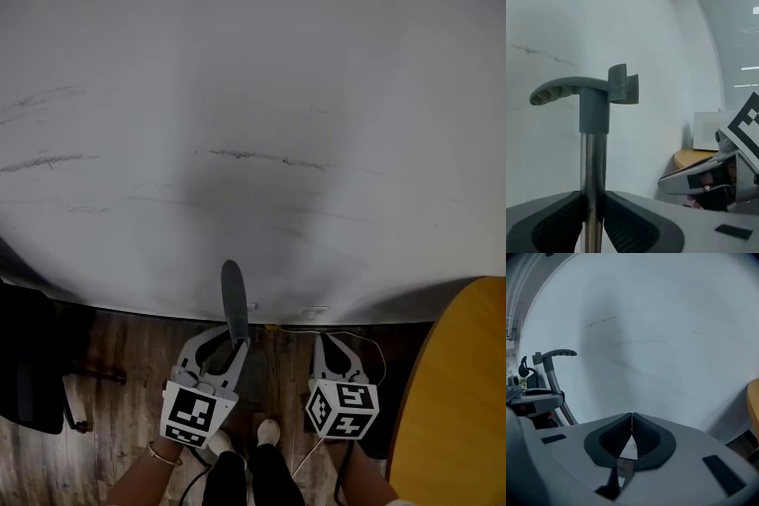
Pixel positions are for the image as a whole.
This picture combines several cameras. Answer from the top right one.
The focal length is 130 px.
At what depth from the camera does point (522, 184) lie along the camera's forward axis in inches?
6.04

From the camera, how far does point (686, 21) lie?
1.179 meters

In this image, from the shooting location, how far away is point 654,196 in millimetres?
585

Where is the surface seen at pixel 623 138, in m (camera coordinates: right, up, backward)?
(-0.024, -0.035, -0.377)

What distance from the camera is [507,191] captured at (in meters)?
0.130

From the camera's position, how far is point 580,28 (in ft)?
0.819

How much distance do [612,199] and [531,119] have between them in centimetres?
18.4

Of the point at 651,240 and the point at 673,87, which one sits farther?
the point at 673,87

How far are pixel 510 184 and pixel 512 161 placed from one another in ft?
0.133

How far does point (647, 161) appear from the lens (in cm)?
50.2

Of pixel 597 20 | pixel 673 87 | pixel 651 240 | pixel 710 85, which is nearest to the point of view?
pixel 651 240

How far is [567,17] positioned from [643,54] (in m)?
0.330

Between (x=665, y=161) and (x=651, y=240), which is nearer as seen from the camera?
(x=651, y=240)

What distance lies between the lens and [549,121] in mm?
197

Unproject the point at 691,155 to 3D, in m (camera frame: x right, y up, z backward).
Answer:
(0.342, -0.165, -0.752)

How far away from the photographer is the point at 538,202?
6.3 cm

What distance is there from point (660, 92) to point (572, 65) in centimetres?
44.2
